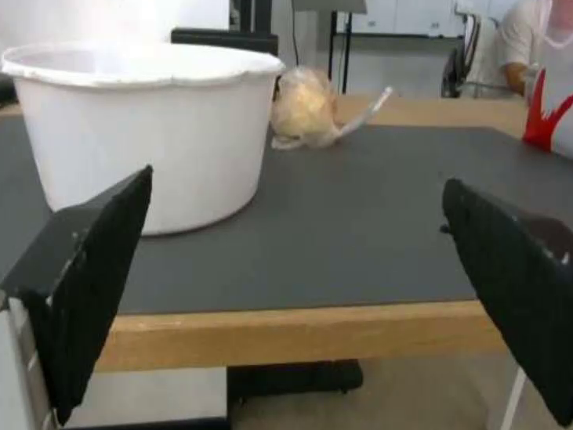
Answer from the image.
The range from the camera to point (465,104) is 85.1 cm.
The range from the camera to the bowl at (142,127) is 24.7 cm.
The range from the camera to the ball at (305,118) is 47.5 cm.
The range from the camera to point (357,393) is 129.9 cm.
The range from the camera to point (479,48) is 229.5 cm.
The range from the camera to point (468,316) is 25.9 cm.
